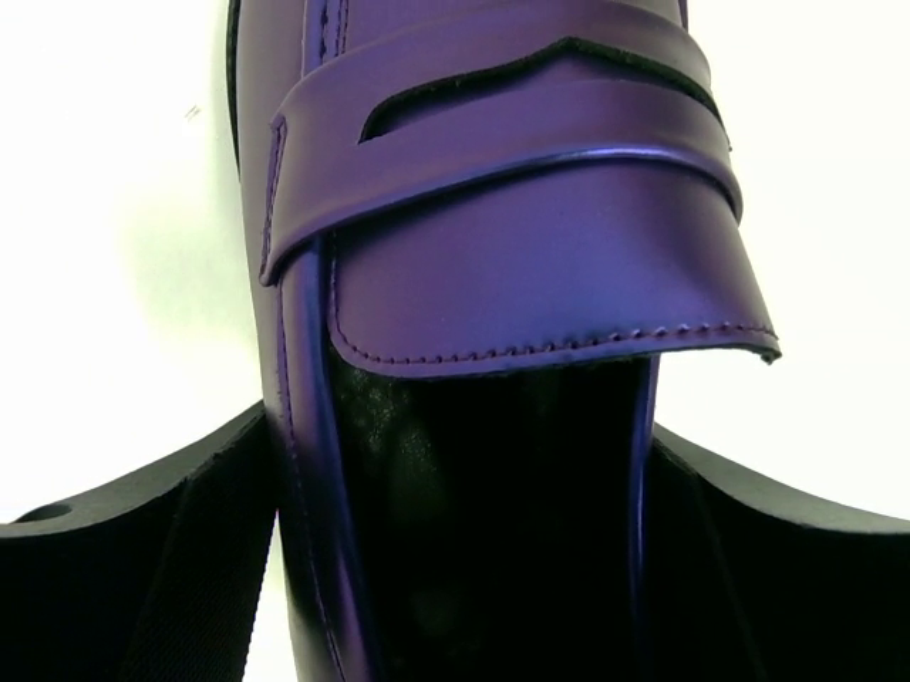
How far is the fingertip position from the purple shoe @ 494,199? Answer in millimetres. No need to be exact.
82 millimeters.

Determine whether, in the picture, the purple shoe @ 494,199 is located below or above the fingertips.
Above.

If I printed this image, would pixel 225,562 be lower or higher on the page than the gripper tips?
Lower.

